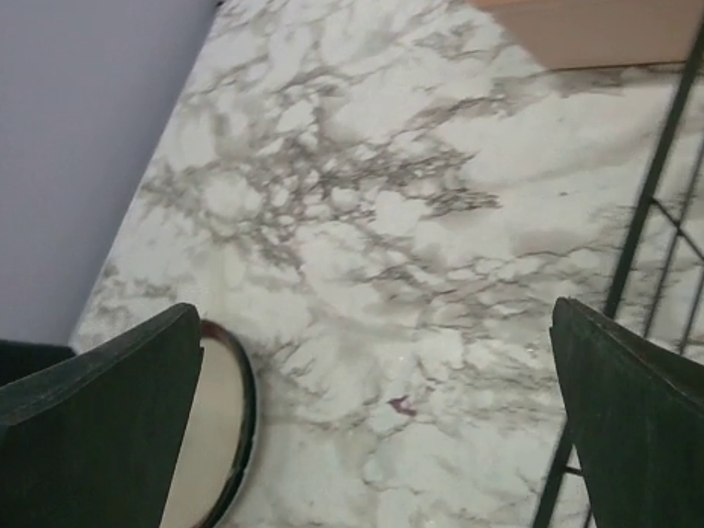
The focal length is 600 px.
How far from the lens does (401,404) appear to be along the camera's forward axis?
0.452m

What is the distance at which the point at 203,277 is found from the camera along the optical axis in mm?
663

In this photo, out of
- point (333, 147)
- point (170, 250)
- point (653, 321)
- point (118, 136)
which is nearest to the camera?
point (653, 321)

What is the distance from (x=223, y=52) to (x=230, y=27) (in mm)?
40

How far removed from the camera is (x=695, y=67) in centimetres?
23.5

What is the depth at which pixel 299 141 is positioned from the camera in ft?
2.092

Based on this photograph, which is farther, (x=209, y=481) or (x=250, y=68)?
(x=250, y=68)

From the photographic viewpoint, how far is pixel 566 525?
35.2cm

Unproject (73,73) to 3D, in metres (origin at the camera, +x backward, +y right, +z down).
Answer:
(-0.804, -0.369, -0.254)

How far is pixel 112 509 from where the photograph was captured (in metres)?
0.106

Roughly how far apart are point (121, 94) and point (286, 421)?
0.569 meters

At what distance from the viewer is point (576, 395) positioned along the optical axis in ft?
0.410

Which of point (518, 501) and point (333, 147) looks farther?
point (333, 147)

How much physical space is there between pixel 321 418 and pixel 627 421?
41.8cm

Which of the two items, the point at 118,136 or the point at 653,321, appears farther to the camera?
the point at 118,136

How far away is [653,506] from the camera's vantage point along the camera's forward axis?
0.287 feet

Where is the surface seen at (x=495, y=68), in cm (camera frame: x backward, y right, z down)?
(-50.0, 12.5, -17.0)

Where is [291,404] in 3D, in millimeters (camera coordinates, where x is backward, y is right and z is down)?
(-523, -51, 120)

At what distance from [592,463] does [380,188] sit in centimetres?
43.9

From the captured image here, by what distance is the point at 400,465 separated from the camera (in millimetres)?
437

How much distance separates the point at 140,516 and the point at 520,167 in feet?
1.300

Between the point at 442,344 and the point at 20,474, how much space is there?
38.3cm

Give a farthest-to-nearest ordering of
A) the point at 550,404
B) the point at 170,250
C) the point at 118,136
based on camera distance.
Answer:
the point at 118,136, the point at 170,250, the point at 550,404
